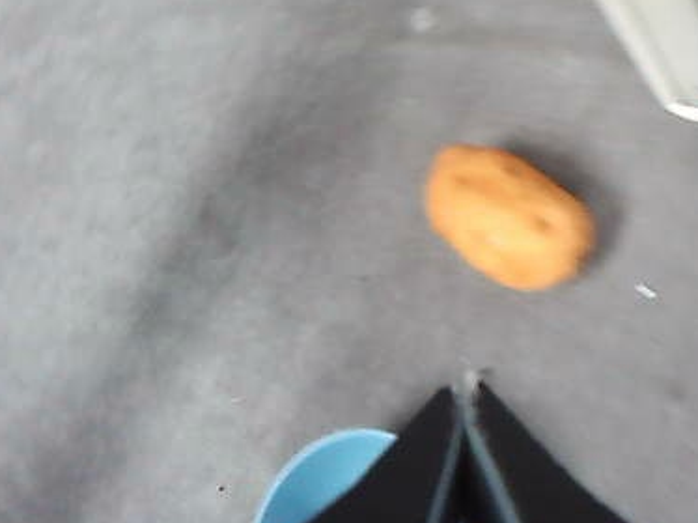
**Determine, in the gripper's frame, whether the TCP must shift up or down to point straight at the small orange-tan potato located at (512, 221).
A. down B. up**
A. down

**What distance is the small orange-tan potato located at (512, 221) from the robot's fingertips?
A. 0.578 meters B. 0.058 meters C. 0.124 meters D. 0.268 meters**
D. 0.268 meters

